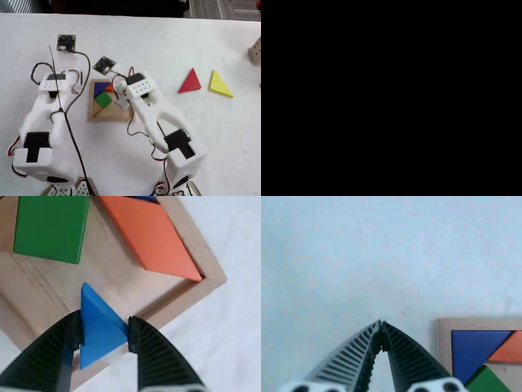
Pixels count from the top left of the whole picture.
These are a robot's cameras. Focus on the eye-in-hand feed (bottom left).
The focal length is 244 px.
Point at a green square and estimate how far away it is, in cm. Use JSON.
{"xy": [51, 220], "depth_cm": 12.1}
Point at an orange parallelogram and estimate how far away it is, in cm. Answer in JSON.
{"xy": [147, 234], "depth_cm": 13.1}
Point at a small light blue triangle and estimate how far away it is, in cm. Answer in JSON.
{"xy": [96, 324], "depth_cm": 12.2}
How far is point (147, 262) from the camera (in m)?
0.14
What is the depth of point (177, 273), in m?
0.14
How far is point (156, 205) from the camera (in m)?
0.13
